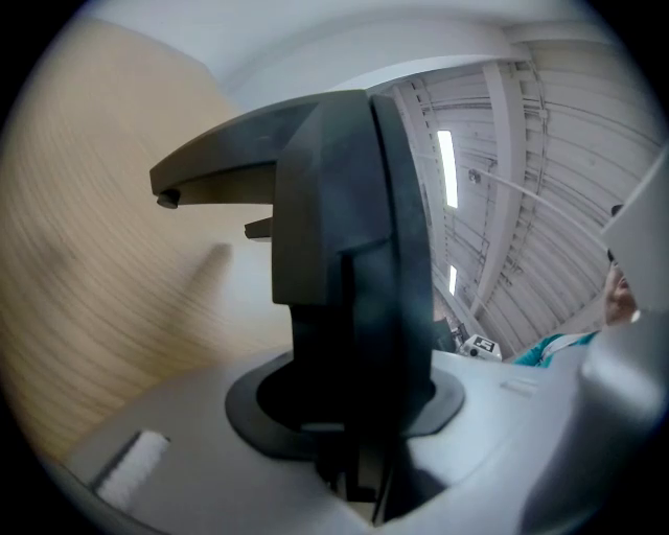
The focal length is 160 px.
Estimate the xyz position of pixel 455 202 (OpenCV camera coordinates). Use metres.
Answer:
(1.601, -0.853, 1.715)

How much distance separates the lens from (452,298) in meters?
3.512

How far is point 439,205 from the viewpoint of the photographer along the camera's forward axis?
9.337 feet

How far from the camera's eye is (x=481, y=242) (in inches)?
85.91

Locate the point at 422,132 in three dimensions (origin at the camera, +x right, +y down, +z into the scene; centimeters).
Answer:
(147.0, -223.7, 195.3)

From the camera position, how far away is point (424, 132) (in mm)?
1922

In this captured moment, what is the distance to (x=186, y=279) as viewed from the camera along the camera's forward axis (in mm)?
84

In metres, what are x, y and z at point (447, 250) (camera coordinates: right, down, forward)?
(2.953, -0.419, 3.594)

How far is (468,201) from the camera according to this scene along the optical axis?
2017mm

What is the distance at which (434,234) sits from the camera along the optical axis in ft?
11.981

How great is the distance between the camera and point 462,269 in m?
3.148

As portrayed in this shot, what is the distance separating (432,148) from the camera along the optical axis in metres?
2.053
